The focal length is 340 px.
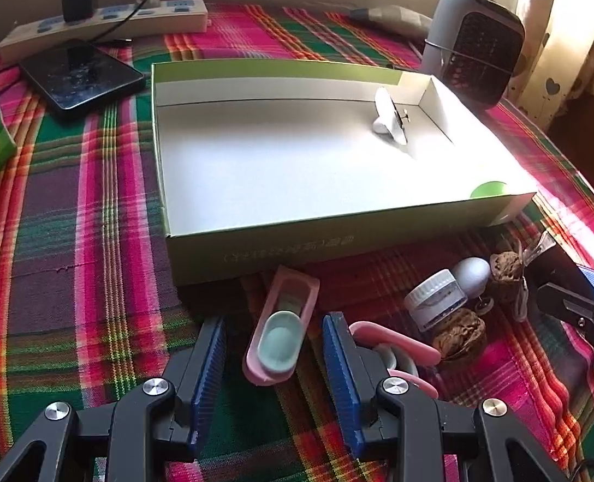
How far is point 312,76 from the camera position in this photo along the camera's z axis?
9.20 inches

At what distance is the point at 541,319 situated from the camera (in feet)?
0.57

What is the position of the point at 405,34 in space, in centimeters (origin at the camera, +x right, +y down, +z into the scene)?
(17.9, -32.6, 44.1)

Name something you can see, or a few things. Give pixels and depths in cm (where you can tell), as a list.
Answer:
- bench [66, 247]: 13.5 cm
- pink case [283, 327]
- open box [328, 241]: 14.6 cm

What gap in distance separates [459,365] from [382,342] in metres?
0.04

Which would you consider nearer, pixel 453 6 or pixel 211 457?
pixel 211 457

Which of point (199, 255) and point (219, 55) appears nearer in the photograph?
point (199, 255)

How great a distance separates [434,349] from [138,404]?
0.12 m

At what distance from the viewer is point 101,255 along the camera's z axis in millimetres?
138

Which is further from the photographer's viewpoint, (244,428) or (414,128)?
(414,128)

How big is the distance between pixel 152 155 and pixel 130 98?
7.4 centimetres

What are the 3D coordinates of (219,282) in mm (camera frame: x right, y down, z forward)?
(-34, 18, 144)

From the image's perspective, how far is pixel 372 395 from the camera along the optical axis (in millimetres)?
77

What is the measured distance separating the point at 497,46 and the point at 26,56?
517mm

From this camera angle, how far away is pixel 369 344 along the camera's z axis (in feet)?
0.42

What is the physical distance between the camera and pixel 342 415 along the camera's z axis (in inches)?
3.23

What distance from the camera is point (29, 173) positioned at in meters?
0.15

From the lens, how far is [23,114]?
0.18 m
